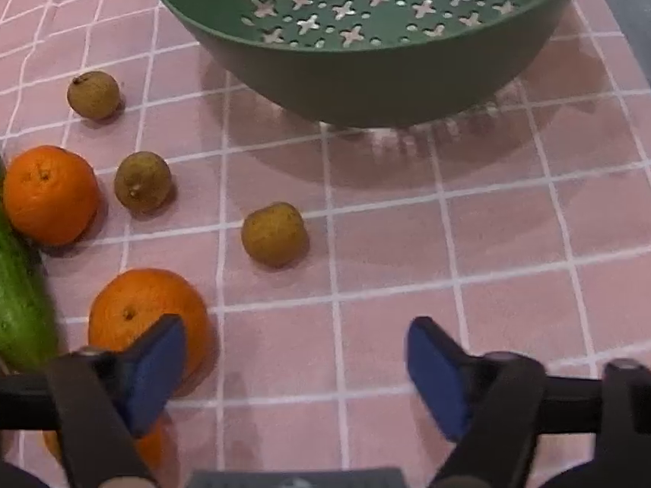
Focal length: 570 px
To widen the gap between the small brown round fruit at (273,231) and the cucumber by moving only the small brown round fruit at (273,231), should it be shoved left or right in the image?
right
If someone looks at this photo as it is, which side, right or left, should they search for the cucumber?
left
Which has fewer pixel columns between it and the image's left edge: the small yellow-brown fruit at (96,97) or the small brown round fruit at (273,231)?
the small yellow-brown fruit
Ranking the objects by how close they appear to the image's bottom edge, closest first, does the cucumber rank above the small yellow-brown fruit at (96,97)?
yes
